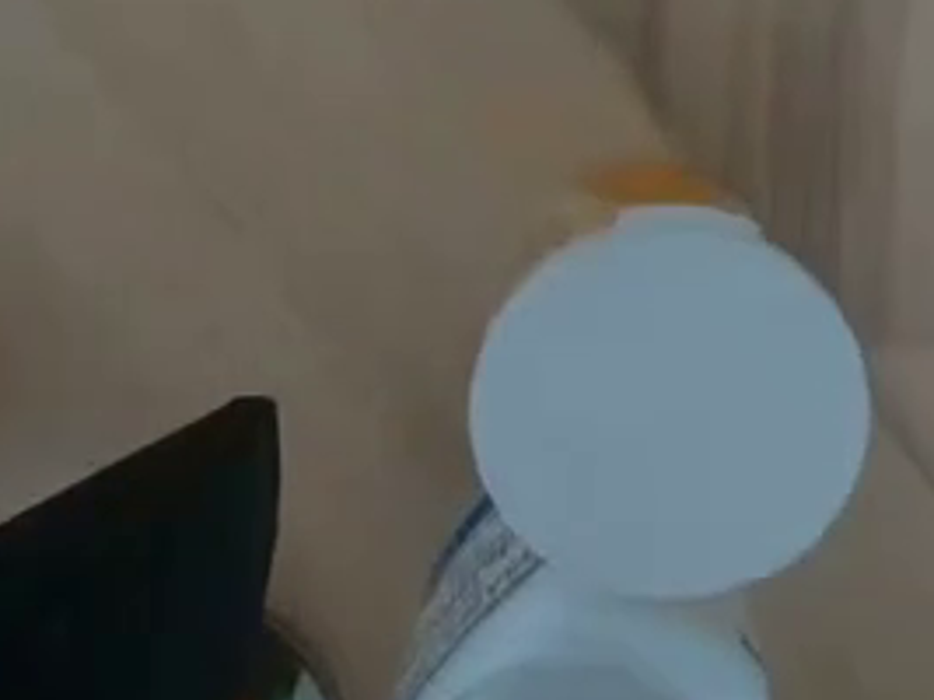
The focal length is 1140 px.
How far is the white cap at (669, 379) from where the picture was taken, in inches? around 4.9 in
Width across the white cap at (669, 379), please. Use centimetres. around 4.4 cm
